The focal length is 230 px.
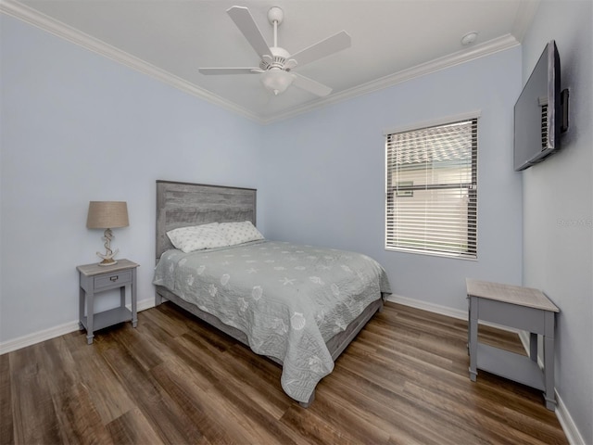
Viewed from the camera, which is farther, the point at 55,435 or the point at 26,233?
the point at 26,233

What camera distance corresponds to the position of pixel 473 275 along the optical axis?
94.9 inches

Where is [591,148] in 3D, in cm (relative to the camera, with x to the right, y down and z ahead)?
(136, -34, 107)

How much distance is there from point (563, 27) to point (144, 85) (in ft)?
11.7

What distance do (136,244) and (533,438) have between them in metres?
3.47

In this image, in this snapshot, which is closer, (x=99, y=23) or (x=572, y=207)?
(x=572, y=207)

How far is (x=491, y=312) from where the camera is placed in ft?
5.05

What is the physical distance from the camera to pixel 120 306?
250 cm

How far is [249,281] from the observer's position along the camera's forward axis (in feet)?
5.96

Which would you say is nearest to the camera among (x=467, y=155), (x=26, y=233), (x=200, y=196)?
(x=26, y=233)

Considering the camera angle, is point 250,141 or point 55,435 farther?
point 250,141

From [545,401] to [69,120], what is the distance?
4.19m

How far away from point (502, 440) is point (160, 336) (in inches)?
98.4

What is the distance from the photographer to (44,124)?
6.65 ft

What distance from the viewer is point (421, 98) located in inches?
105

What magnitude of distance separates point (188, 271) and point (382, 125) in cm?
281

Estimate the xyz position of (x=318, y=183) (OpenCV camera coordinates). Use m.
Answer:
(0.33, -0.59, 3.50)

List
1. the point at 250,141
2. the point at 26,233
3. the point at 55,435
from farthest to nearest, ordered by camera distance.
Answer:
the point at 250,141, the point at 26,233, the point at 55,435

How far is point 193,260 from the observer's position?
2.39 m

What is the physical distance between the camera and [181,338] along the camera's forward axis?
2.11 metres

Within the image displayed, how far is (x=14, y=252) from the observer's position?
1.91 metres

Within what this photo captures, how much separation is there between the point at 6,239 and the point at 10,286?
390 millimetres

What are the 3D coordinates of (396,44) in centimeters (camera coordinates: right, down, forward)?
(98, -174, 228)
